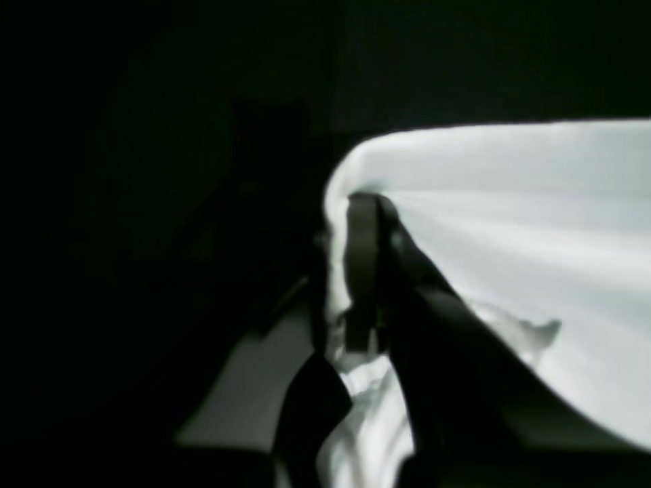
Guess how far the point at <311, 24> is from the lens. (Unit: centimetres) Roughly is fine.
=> 20
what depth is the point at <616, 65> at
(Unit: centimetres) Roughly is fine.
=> 17
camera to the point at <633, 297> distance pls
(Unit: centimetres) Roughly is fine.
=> 14
